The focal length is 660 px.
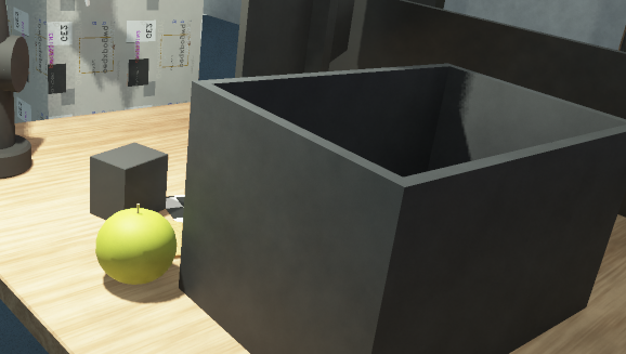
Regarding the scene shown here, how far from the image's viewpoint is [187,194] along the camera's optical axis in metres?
0.64

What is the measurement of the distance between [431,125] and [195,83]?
36.3 cm

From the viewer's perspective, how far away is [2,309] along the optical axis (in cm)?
164.5

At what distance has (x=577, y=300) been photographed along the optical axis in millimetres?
727

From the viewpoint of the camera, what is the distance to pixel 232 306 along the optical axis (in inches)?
23.98

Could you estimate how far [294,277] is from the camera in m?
0.53

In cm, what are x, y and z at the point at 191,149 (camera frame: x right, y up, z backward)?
(-11.5, 2.5, -62.0)

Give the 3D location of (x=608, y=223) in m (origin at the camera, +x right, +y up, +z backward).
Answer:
(0.315, -0.050, -0.702)

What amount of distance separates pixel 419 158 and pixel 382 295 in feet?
1.40

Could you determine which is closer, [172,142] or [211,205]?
[211,205]

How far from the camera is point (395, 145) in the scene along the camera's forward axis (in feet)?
2.68

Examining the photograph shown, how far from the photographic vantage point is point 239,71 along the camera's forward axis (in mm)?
727

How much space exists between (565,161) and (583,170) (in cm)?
4.3

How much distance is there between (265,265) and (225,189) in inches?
3.11

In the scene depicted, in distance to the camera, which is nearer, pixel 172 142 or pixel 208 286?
pixel 208 286

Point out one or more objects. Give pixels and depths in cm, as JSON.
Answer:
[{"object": "box", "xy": [128, 180], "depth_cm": 76.7}]

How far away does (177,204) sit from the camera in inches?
33.99
